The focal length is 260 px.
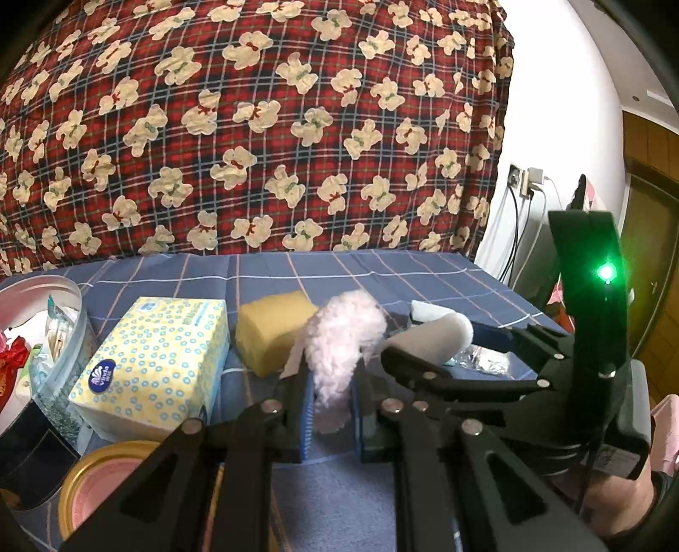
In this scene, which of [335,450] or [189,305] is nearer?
[335,450]

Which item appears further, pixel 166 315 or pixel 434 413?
pixel 166 315

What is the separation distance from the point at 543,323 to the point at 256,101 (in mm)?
616

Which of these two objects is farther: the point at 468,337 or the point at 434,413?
the point at 468,337

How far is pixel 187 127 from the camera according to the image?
29.5 cm

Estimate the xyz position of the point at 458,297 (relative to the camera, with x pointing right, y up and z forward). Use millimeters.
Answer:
(217, -12, 406)

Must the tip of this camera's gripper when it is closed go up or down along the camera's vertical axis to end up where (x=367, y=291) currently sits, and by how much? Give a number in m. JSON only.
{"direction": "up", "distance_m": 0.033}

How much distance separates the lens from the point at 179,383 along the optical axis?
4.95 inches

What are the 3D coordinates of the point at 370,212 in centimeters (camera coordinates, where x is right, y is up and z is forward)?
(7.8, 15.8, 50.7)

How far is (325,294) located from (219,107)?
0.336 meters

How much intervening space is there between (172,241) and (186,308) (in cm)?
28.0

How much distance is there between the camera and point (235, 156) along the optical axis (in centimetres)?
35.7

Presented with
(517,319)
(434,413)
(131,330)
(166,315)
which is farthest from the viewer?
(517,319)

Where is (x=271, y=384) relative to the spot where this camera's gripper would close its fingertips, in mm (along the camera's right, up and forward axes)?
(-50, -43, 73)

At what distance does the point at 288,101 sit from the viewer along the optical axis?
13.29 inches

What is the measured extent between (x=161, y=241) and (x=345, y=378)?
1.425 feet

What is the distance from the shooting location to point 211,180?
362mm

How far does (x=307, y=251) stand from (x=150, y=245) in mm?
301

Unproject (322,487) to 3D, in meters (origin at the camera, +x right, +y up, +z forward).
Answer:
(-0.006, -0.124, 0.129)

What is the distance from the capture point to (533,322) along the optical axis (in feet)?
1.149

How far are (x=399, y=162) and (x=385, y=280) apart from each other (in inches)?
9.79

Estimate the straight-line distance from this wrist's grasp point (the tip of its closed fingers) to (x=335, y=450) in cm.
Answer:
8.1

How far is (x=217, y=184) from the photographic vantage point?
1.218 feet

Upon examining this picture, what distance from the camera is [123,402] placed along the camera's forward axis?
101 millimetres

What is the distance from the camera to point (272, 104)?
1.086 ft

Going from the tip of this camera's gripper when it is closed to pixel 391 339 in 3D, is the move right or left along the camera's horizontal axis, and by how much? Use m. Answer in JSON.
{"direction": "right", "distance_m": 0.040}

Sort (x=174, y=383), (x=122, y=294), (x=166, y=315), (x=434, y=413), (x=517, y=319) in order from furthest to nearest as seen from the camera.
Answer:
(x=517, y=319), (x=122, y=294), (x=166, y=315), (x=174, y=383), (x=434, y=413)
